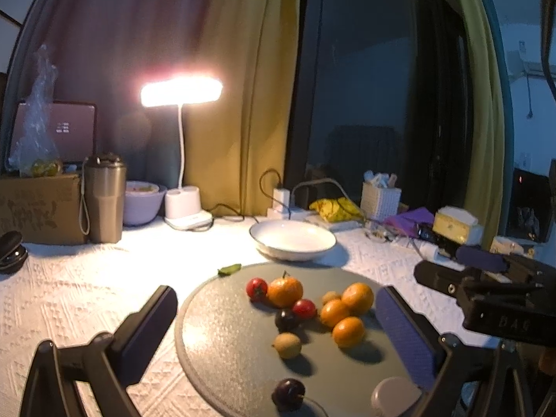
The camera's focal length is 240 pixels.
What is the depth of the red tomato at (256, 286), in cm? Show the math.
Physical span ≈ 3.1 cm
Endpoints: (256, 277), (256, 301)
Span in the image = 301 − 277 = 24 px
Distance from the camera = focal length × physical span ÷ span in the image = 240 × 3.1 ÷ 24 = 31.0 cm
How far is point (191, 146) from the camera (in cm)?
54.7
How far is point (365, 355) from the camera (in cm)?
21.6
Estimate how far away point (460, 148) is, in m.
0.855
